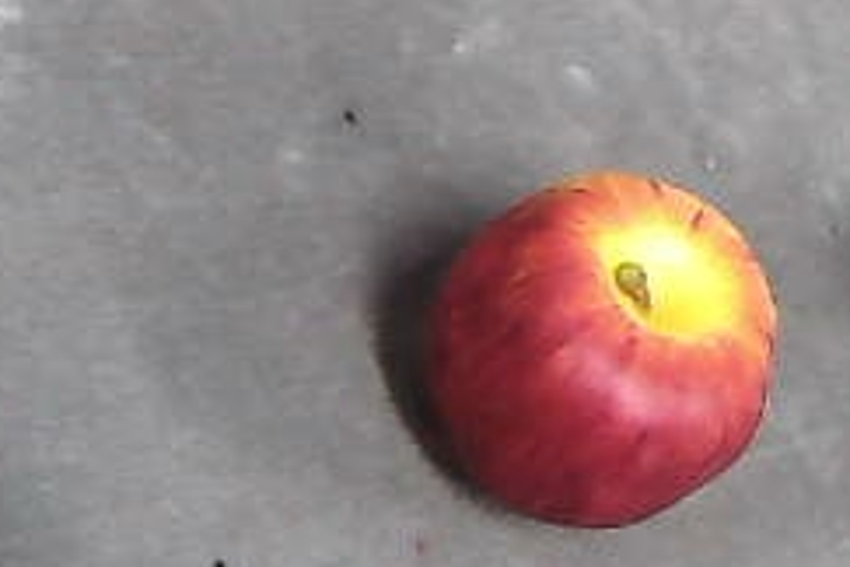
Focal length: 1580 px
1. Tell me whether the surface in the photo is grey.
Yes, it is.
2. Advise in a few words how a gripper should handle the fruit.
Grip gently around its sides to avoid bruising.
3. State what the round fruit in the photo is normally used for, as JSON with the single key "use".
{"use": "eating"}
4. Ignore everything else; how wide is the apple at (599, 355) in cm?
7.5
